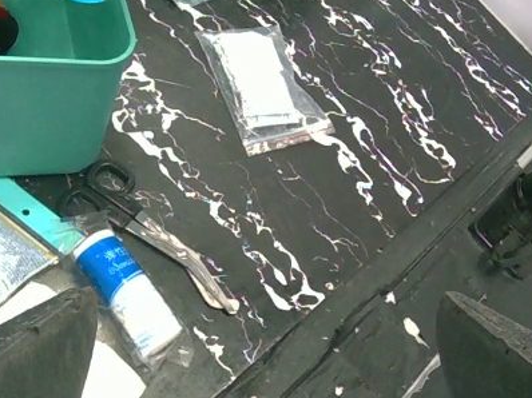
is the white bottle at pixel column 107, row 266 narrow enough for a gripper opening of 16 mm? Answer in JSON.
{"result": false}
which way must the white bottle travel sideways to end up centred in the photo? Answer in JSON.
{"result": "right"}
